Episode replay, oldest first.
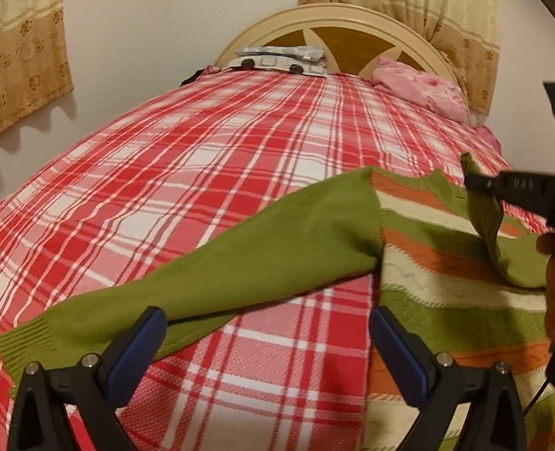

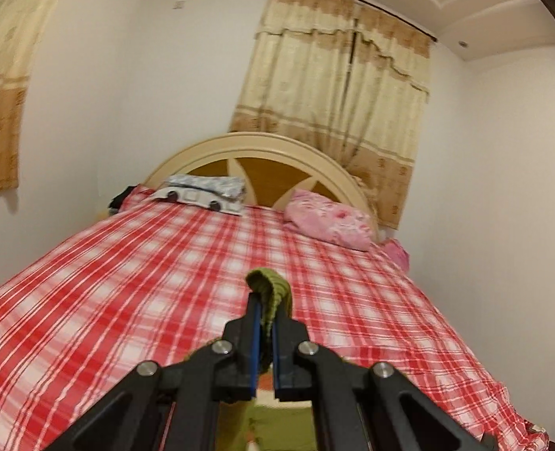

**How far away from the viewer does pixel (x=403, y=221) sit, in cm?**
~195.9 centimetres

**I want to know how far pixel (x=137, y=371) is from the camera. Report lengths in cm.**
~5.3 centimetres

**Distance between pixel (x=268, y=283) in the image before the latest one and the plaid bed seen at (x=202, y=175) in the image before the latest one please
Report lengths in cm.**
~19.6 centimetres

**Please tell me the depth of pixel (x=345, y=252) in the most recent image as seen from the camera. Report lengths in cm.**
~131.5 centimetres

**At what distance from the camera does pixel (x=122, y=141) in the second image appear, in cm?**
~158.2 centimetres

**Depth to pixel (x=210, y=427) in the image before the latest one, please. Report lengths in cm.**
~10.7 centimetres

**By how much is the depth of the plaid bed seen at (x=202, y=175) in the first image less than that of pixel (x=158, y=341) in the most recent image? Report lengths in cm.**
10.5 centimetres

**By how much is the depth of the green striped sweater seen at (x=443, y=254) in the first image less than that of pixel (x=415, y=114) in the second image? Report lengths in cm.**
141.4 centimetres

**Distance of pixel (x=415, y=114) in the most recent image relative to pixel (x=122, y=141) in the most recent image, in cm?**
~242.6 centimetres

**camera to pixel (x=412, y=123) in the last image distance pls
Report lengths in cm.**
~166.4 centimetres

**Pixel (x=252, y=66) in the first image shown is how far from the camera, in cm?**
~112.3 centimetres

